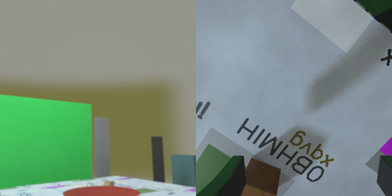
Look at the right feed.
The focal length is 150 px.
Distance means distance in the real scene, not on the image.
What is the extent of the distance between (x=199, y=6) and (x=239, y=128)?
0.09m

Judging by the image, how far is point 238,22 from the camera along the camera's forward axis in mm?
106

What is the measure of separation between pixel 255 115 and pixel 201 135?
0.05 m

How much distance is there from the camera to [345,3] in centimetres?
10.2

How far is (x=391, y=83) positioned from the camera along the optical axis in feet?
0.37

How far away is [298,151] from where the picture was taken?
0.13 m

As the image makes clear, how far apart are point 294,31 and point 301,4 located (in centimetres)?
1.7

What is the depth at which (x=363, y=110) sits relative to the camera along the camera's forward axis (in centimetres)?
11.8

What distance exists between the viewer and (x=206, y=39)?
0.11 meters

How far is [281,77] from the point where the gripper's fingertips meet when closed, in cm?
6.6

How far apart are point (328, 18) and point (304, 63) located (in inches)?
1.34

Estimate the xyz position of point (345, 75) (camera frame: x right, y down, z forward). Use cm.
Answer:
(3.8, -1.6, 11.2)

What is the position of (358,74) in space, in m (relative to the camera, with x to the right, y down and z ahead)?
(0.047, -0.017, 0.112)

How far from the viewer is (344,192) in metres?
0.14

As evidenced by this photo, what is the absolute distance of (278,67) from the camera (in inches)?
4.42

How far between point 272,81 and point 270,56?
18 mm

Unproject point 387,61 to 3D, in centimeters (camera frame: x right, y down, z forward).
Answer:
(6.7, -2.6, 11.0)

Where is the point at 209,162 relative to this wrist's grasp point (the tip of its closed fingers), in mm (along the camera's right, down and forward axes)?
(-83, 11, 37)

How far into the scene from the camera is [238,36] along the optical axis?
10.8 cm

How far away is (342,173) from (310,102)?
0.07 metres
